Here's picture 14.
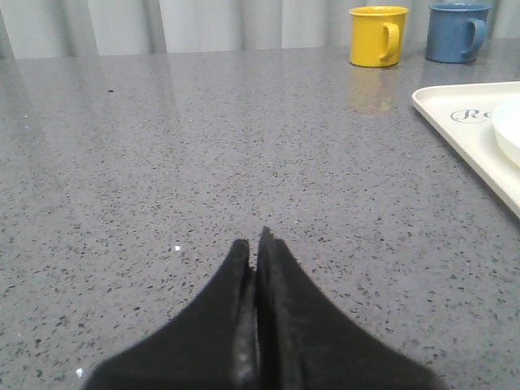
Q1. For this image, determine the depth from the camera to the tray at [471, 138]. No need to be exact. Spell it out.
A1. Thirty-three centimetres

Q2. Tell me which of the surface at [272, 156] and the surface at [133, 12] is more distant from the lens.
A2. The surface at [133, 12]

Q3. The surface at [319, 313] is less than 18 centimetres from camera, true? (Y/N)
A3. Y

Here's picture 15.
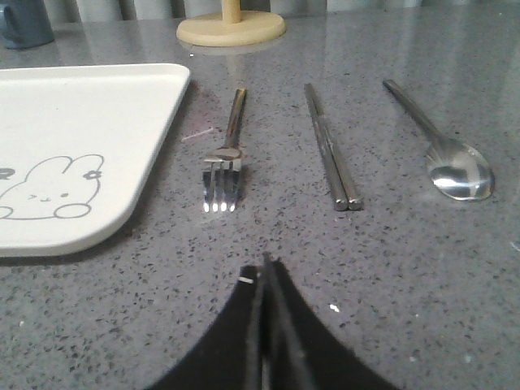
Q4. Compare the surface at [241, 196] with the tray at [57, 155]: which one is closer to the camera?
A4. The surface at [241, 196]

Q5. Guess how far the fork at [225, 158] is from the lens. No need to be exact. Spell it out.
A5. Twenty-three centimetres

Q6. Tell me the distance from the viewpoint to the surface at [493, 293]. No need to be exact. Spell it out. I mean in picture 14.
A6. Nineteen centimetres

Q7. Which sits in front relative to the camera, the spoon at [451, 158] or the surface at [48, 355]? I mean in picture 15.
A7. The surface at [48, 355]

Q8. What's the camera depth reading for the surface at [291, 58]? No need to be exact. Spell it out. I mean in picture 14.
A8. Sixty-two centimetres

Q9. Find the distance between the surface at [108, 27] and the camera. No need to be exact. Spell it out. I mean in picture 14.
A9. Sixty-seven centimetres

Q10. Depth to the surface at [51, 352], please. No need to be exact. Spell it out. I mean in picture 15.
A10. Sixteen centimetres

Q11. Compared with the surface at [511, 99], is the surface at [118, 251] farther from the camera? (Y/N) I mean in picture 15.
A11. N

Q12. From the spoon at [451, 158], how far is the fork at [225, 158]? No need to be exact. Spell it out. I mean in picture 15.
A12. Fourteen centimetres

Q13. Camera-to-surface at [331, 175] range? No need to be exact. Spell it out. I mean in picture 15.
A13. Twenty-four centimetres

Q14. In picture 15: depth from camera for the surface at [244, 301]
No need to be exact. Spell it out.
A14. Nine centimetres

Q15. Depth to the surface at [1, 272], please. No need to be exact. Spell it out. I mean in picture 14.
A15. Twenty-two centimetres

